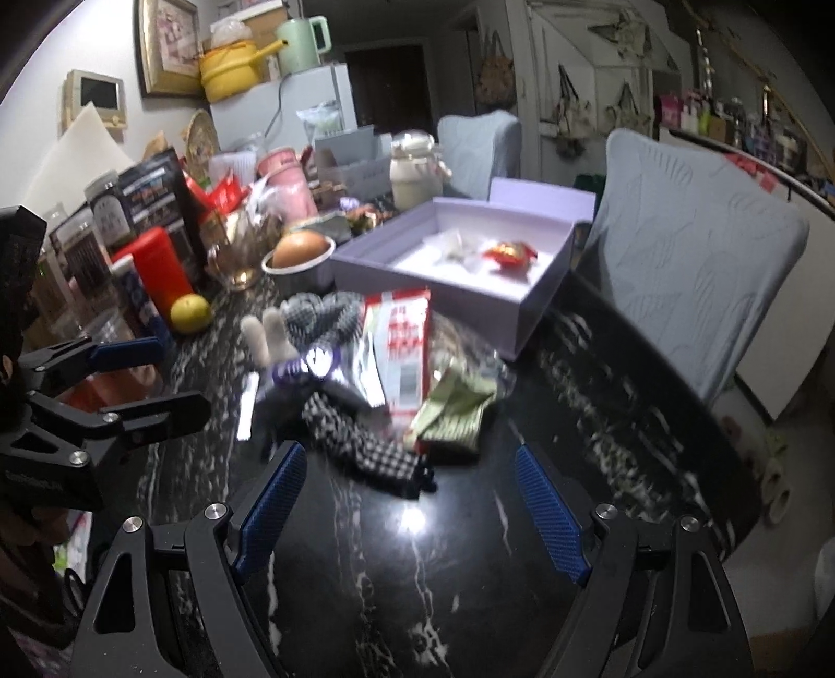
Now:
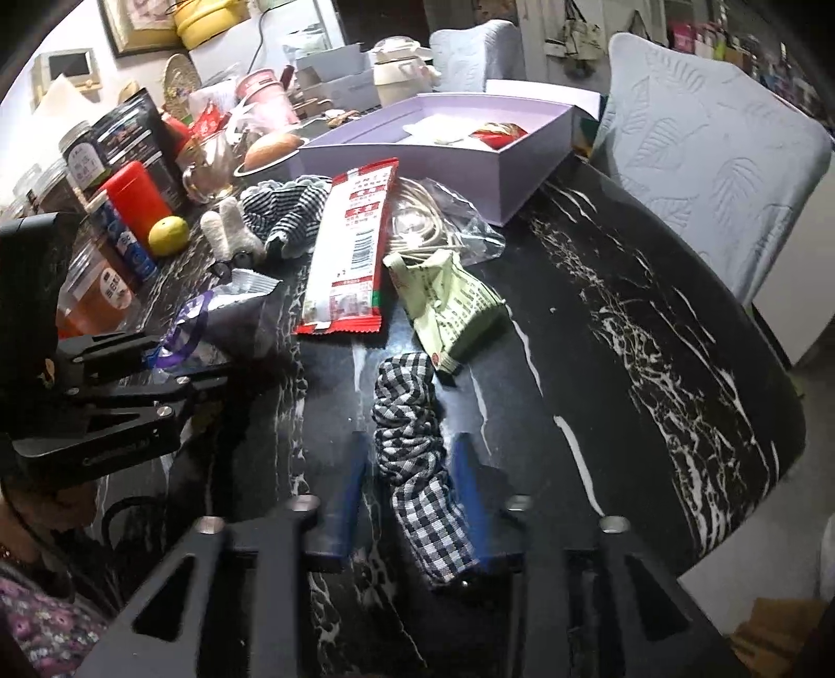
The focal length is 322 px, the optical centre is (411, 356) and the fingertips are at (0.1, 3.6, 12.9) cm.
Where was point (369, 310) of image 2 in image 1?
[416, 440]
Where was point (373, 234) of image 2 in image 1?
[418, 373]
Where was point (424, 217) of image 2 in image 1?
[452, 355]
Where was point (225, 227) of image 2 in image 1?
[267, 336]
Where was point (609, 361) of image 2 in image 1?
[597, 479]
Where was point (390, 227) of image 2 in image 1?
[427, 364]
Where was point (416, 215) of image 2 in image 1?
[445, 352]
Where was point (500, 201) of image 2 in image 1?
[516, 340]
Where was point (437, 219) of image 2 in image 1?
[462, 357]
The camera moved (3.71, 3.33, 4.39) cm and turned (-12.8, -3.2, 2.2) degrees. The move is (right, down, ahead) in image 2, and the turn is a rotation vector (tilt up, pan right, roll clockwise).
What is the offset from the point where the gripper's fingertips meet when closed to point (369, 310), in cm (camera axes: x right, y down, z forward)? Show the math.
In image 1: (416, 440)
Lens distortion: small
Without the rotation = (416, 440) rotated by (12.8, 3.2, -2.2) degrees = (435, 366)
Parallax in x = 435 − 369 = 66 px
Pixels from centre = 435 − 411 = 24 px
Depth = (focal length × move right − pixels from centre × move ahead) / parallax = (322 × 3.71 − 24 × 4.39) / 66 = (1194.62 − 105.36) / 66 = 1089.26 / 66 = 16.5 cm
Right of the camera = (x − centre x) × depth / focal length = (369 − 411) × 16.5 / 322 = -2.2 cm
Down from the camera = (y − centre y) × depth / focal length = (310 − 356) × 16.5 / 322 = -2.4 cm
From the fingertips = (right, down, depth) − fingertips = (-2.2, -2.4, 16.5) − (0.1, 3.6, 12.9) = (-2.3, -6.0, 3.6) cm
Between the fingers? no
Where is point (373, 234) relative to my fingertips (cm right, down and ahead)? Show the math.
In image 1: (418, 373)
Lens distortion: too large to triangulate
Depth by eye ≈ 18.2 cm
Right of the camera ≈ -2.2 cm
Down from the camera ≈ -7.3 cm
From the fingertips = (right, down, depth) − fingertips = (-2.2, -7.3, 18.2) − (0.1, 3.6, 12.9) = (-2.3, -10.9, 5.3) cm
Between the fingers? no
